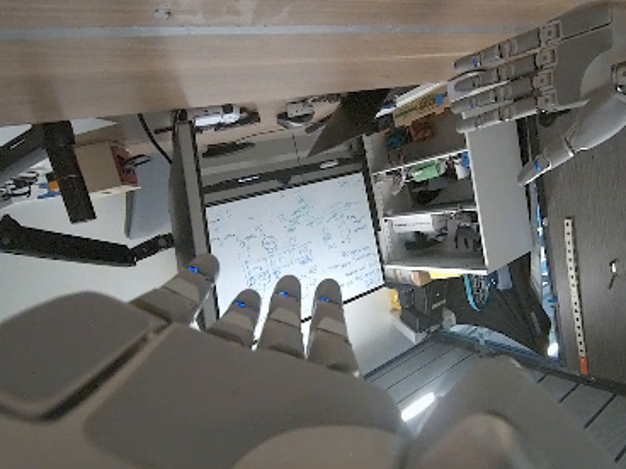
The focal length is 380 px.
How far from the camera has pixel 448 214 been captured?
7.149ft

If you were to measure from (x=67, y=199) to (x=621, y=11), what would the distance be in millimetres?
733

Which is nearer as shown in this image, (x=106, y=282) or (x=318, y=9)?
(x=318, y=9)

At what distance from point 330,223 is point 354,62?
1.75 m

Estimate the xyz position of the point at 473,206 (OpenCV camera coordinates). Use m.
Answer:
(0.880, -0.141, 1.967)

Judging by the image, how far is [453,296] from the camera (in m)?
2.48

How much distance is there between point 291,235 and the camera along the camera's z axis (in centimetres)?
223.2

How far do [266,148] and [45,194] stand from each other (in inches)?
40.63

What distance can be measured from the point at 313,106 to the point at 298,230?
3.906 ft

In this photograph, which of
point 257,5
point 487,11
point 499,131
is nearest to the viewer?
point 257,5

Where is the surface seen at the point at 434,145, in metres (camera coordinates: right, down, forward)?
(0.751, -0.501, 2.255)

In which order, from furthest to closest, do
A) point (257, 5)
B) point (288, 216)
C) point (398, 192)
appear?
point (398, 192), point (288, 216), point (257, 5)

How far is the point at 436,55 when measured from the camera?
0.67 m

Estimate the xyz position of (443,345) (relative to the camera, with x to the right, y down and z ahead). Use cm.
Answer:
(104.2, 81.9, 284.4)

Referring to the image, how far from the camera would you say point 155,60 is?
0.45m

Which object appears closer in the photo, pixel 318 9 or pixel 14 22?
pixel 14 22

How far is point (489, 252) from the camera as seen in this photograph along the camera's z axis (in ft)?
6.21

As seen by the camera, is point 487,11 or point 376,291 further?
point 376,291

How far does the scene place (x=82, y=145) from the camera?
39.28 inches

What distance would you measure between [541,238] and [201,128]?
1.97 meters

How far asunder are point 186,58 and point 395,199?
2.19 meters

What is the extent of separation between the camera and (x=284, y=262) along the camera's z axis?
2.21 meters

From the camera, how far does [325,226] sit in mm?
2327
